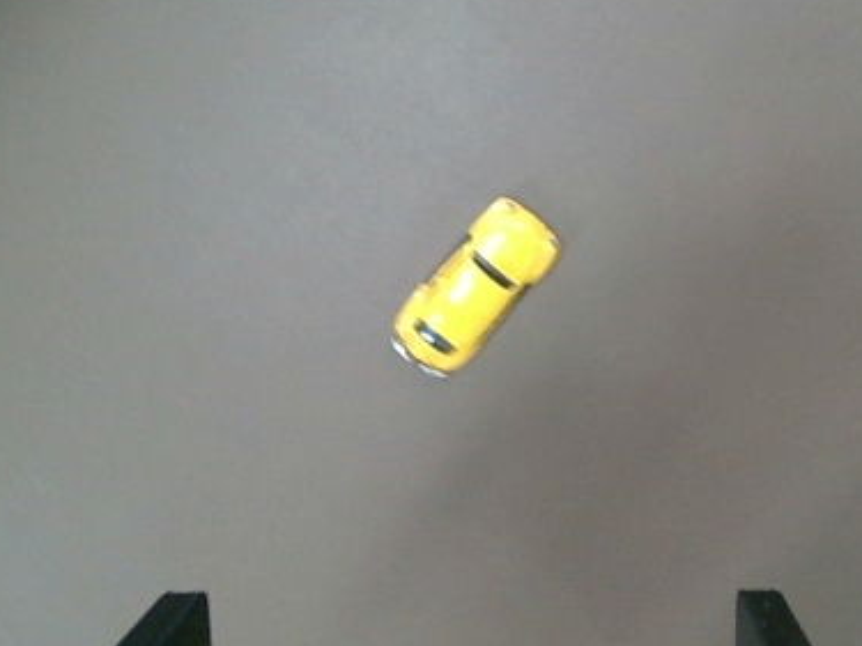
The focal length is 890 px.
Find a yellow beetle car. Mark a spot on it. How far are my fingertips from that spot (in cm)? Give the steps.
Where the fingertips would meet: pixel (475, 606), depth ≈ 16.4 cm
Yellow beetle car: pixel (506, 254), depth ≈ 49.3 cm
Forward = object depth - fingertip depth = 49.3 - 16.4 = 32.9 cm
Right of the fingertips ≈ -0.3 cm
Down from the fingertips ≈ -7.1 cm
Distance = √(forward² + right² + down²) = √(32.9² + (-0.3)² + (-7.1)²) = 33.7 cm
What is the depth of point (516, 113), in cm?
50.7
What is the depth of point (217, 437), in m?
0.52
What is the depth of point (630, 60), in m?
0.51
